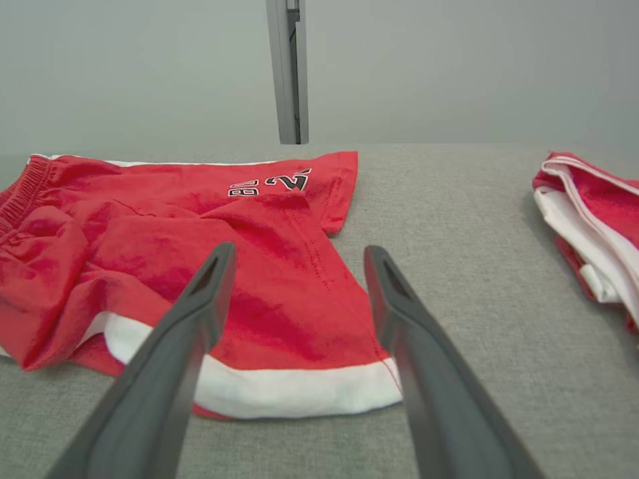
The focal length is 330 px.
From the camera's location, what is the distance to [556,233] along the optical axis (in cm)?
24.4

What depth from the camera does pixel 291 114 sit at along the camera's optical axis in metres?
0.66

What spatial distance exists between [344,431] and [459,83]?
637mm

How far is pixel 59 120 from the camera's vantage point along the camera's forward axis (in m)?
0.70

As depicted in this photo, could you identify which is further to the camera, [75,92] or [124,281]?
[75,92]

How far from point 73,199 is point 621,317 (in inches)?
15.30

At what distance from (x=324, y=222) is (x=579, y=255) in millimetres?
164

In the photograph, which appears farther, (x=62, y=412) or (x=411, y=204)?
(x=411, y=204)

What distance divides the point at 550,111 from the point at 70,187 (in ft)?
2.47

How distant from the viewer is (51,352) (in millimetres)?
148

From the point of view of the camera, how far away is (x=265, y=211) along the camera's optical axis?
0.682 feet

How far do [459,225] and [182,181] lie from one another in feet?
0.76

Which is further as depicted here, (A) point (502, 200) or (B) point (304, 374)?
(A) point (502, 200)

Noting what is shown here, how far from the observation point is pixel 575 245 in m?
0.21

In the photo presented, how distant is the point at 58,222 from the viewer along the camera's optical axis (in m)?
0.20

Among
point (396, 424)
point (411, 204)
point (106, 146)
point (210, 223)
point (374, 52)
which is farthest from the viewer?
point (106, 146)

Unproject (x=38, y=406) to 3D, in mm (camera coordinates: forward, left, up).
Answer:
(146, 135, -80)

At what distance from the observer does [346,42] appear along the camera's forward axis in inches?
22.77

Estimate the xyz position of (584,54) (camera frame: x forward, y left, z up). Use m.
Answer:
(0.547, -0.446, 0.311)

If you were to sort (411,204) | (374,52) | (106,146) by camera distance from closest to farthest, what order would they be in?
(411,204)
(374,52)
(106,146)

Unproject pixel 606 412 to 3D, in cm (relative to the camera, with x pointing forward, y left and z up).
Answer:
(14.7, -12.9, -7.8)

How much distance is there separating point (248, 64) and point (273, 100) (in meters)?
0.08

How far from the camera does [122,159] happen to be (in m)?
0.38
